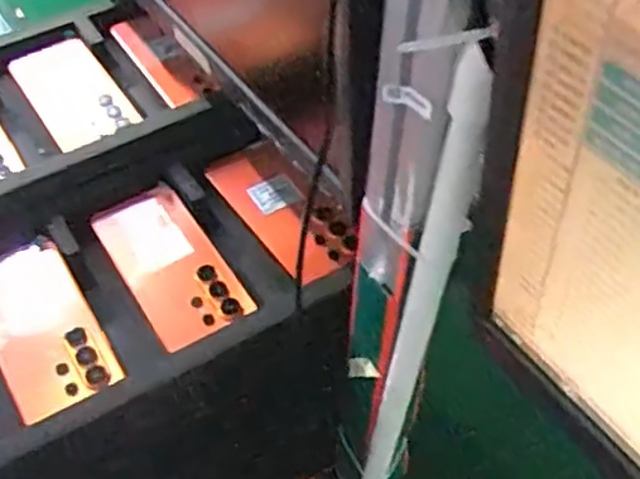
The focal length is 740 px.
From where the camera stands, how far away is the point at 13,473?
50.5cm

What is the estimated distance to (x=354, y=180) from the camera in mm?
506

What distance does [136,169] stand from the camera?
2.261 ft

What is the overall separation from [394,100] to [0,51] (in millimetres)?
575

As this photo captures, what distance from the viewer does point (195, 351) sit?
0.556 m

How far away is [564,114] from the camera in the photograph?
0.289 meters

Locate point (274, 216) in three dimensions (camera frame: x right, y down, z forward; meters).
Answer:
(-0.042, -0.021, 0.688)

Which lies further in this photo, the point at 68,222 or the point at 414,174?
the point at 68,222

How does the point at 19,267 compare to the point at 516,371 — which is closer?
the point at 19,267

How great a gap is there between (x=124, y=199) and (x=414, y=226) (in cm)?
33.1

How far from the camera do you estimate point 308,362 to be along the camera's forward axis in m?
0.597

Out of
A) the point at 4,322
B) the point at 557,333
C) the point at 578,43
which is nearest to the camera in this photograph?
the point at 578,43

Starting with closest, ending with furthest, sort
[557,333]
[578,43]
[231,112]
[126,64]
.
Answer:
[578,43], [557,333], [231,112], [126,64]

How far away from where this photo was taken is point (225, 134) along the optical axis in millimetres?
714

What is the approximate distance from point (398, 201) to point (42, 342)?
315 mm

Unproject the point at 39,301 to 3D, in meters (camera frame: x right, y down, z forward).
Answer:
(-0.231, 0.051, 0.602)

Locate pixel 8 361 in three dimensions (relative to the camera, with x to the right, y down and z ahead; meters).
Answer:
(-0.241, 0.094, 0.560)

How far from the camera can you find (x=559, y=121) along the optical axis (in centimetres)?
29.2

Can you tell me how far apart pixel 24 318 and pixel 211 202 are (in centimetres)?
19.7

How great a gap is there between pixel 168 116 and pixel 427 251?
13.75 inches

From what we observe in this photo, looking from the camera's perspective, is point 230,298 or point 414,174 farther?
point 230,298

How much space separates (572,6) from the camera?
0.846 ft

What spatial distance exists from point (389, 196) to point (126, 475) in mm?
318
